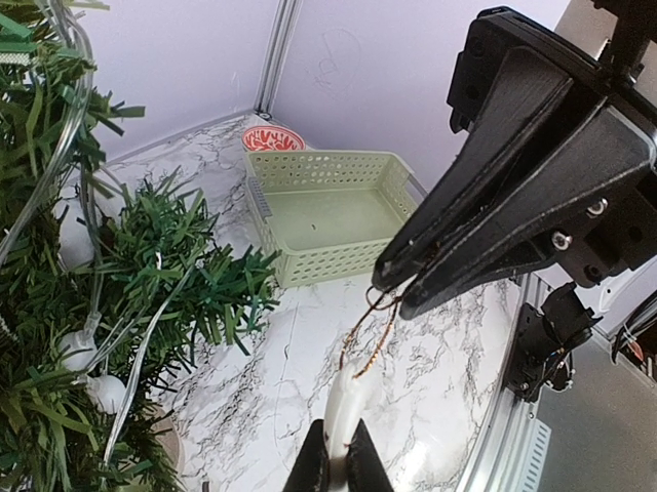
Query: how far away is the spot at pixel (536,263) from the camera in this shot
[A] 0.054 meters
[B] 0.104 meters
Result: [B]
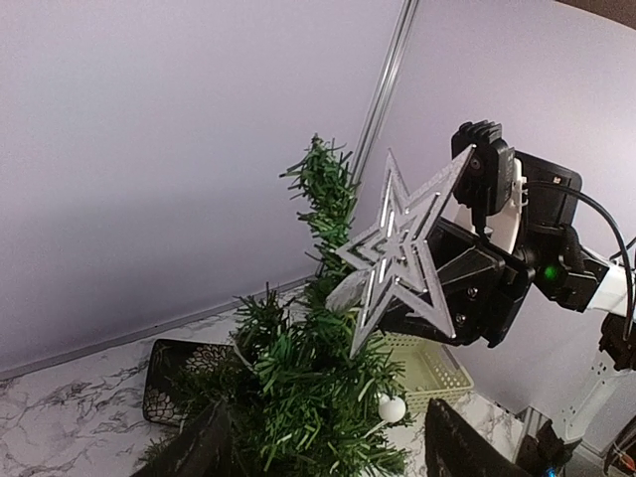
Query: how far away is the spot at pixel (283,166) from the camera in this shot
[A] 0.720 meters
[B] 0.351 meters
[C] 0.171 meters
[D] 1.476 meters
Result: [A]
